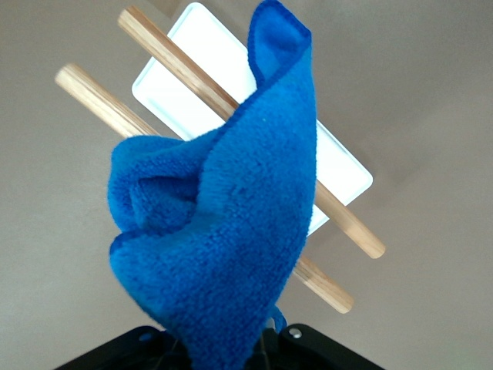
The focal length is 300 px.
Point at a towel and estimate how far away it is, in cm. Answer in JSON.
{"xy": [211, 210], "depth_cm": 9.4}
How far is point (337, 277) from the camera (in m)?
0.37
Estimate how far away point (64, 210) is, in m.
0.36
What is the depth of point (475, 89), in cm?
27.0
